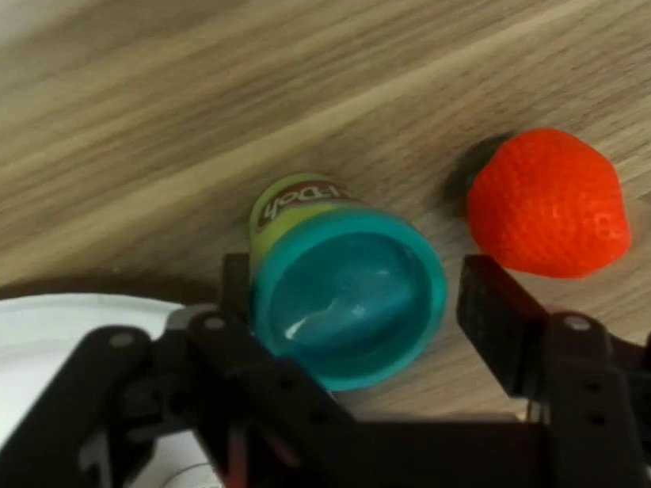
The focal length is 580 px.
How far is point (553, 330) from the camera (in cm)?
11.9
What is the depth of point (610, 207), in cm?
16.1
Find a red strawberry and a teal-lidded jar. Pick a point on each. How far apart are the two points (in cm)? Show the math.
Red strawberry: at (549, 203), depth ≈ 16.3 cm
Teal-lidded jar: at (350, 298), depth ≈ 15.2 cm
Difference across the image ≈ 6.3 cm
Depth difference = 16.3 − 15.2 = 1.1 cm
Total distance = √(difference across the image² + depth difference²) = √(6.3² + 1.1²) = 6.4 cm
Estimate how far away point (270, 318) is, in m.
0.146
